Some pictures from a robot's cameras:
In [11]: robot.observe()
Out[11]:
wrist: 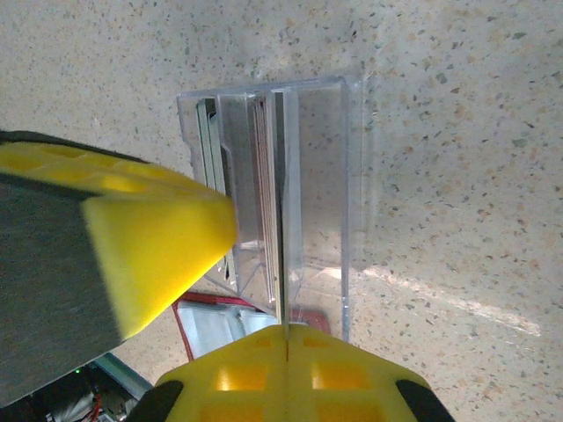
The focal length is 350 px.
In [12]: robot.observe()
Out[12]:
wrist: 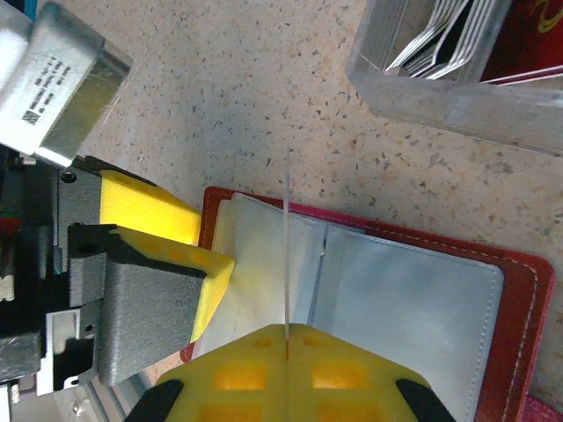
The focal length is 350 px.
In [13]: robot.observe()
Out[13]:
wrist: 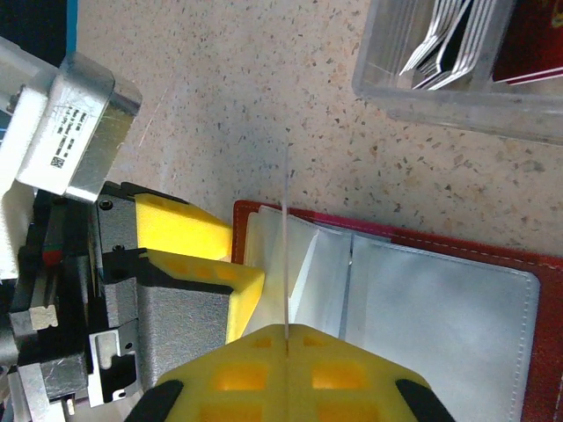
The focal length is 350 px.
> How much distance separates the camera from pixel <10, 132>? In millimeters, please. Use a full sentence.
Judging by eye, pixel <10, 132> is 96mm from the camera.
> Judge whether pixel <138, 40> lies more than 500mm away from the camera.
Nope.
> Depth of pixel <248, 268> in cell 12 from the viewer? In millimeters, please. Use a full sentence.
Relative to the camera, pixel <248, 268> in cell 12 sits at a depth of 169mm.
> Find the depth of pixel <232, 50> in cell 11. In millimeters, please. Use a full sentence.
The photo places pixel <232, 50> in cell 11 at a depth of 198mm.
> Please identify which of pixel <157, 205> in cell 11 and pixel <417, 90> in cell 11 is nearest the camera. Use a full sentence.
In the depth comparison of pixel <157, 205> in cell 11 and pixel <417, 90> in cell 11, the closer one is pixel <157, 205> in cell 11.
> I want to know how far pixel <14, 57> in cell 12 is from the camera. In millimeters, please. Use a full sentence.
Looking through the camera, pixel <14, 57> in cell 12 is about 88mm away.
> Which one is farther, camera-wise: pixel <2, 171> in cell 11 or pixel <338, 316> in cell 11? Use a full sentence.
In terms of distance to the camera, between pixel <2, 171> in cell 11 and pixel <338, 316> in cell 11 the larger belongs to pixel <338, 316> in cell 11.
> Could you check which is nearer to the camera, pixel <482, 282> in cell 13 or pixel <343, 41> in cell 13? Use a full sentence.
Checking pixel <482, 282> in cell 13 against pixel <343, 41> in cell 13, the one with less depth is pixel <482, 282> in cell 13.
